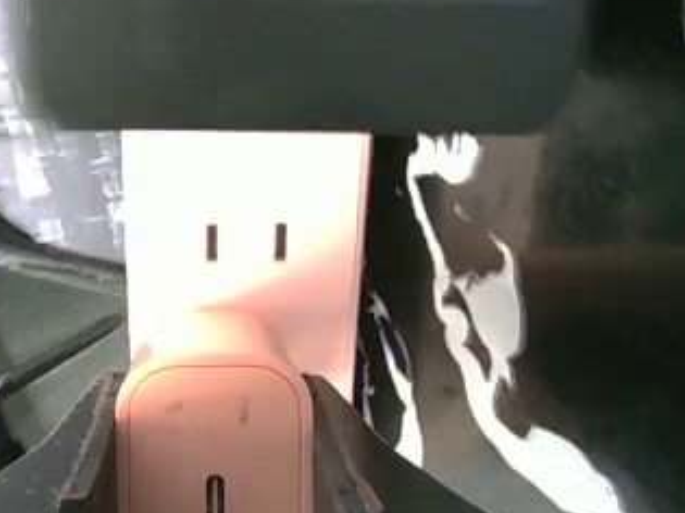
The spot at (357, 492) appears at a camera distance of 9.4 centimeters.
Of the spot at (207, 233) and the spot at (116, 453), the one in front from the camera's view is the spot at (116, 453).
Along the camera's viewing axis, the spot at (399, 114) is 8.9 centimeters out.
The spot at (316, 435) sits 12.0 centimeters from the camera.
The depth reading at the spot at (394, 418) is 17.6 centimeters.
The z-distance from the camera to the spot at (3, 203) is 52.0 centimeters.
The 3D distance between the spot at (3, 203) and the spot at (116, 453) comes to 44.8 centimeters.
